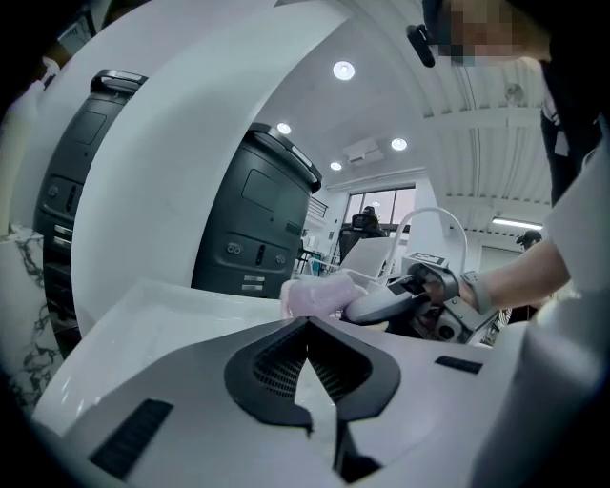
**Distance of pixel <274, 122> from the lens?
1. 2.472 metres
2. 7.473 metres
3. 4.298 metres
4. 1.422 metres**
3

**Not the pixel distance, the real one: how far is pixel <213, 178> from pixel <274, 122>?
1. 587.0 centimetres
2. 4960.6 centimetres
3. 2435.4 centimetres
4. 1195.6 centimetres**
1

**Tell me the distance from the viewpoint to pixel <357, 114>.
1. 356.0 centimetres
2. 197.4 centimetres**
1

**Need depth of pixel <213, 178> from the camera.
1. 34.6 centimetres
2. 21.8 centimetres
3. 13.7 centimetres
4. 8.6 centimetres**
1

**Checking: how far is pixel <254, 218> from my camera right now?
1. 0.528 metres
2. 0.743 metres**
1

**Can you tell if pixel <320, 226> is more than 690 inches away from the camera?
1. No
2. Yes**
1

